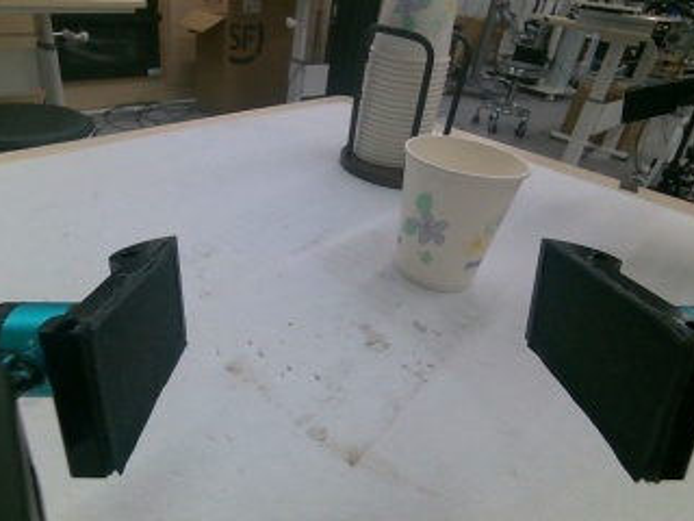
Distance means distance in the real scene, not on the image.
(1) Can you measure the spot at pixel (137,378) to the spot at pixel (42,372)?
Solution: Approximately 0.015 m.
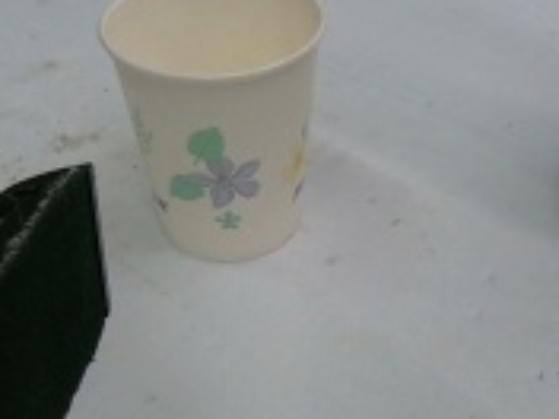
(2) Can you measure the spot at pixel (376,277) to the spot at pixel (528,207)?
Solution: Approximately 0.073 m.
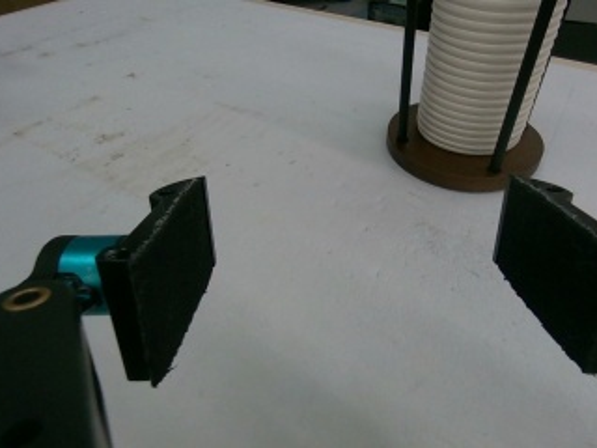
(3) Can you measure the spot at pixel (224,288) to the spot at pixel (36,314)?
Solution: Approximately 0.144 m.
